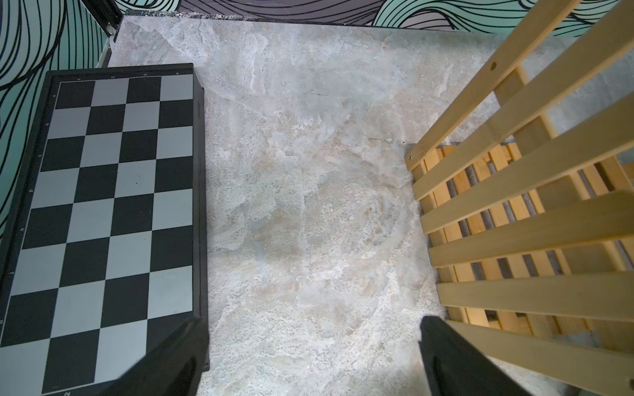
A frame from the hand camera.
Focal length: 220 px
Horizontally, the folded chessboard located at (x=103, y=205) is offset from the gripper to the left.
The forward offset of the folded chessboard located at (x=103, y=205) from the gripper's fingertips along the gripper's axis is 124 mm.
